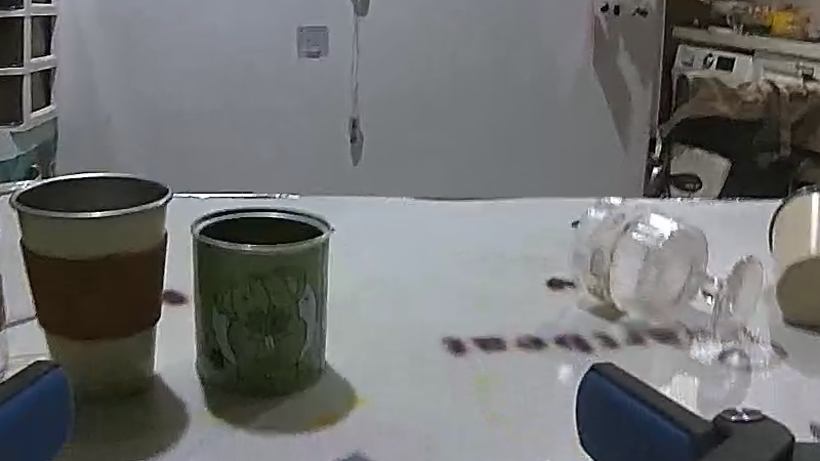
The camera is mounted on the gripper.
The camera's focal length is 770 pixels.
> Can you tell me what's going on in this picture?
A white tabletop holds a cup with a brown band, a green container, clear glassware lying on its side and a partly visible cup at the right, with blue-padded gripper fingers in the foreground and a pale wall behind.
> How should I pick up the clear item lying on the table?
Grip it gently and steady it so it doesn't roll, since it looks like glass and could break.
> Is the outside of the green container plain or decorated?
It's decorated, with a dark printed design and some pale shapes on its green side.
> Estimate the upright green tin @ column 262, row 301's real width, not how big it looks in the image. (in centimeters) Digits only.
6.8
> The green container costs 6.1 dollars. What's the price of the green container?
The green container costs 6.1 dollars.
